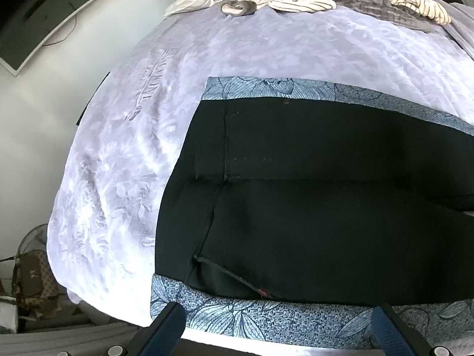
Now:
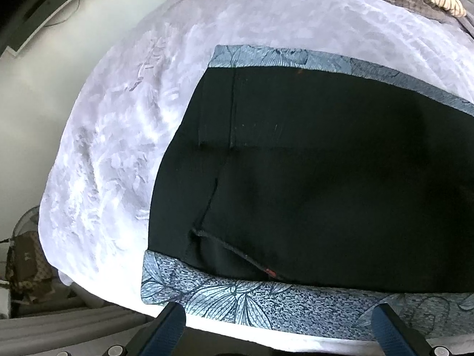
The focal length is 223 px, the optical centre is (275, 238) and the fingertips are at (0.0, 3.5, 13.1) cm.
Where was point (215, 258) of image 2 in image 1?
[214, 281]
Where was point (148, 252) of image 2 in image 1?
[156, 276]
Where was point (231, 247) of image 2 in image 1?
[227, 271]
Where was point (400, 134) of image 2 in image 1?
[382, 157]
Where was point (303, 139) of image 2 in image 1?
[290, 170]
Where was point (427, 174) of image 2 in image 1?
[410, 193]
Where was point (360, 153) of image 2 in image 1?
[344, 178]
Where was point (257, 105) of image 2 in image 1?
[247, 138]
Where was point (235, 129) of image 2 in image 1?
[228, 163]
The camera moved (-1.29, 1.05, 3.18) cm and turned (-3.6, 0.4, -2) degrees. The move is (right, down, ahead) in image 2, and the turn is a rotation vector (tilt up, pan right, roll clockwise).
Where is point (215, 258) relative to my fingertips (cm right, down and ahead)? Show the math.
Match in image 1: (214, 281)
Lens distortion: small
Without the rotation = (214, 281) rotated by (3.6, -0.4, 2) degrees = (212, 265)
Shift in y = 265 - 258 = 7 px, too small to triangulate
Depth ≈ 20.9 cm
Right of the camera = (x - centre x) × depth / focal length = (215 - 275) × 20.9 / 223 = -5.6 cm
Down from the camera = (y - centre y) × depth / focal length = (258 - 238) × 20.9 / 223 = 1.9 cm
Offset = (right, down, depth) - fingertips = (-5.6, 1.9, 20.9) - (0.0, 3.5, 13.1) = (-5.6, -1.6, 7.8) cm
Would closing now pinch that exact spot? no
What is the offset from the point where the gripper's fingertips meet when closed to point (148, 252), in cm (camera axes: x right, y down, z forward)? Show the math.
Match in image 1: (156, 276)
Lens distortion: too large to triangulate
Depth ≈ 21.2 cm
Right of the camera ≈ -13.6 cm
Down from the camera ≈ 1.6 cm
Offset = (right, down, depth) - fingertips = (-13.6, 1.6, 21.2) - (0.0, 3.5, 13.1) = (-13.6, -1.9, 8.1) cm
Would closing now pinch that exact spot? no
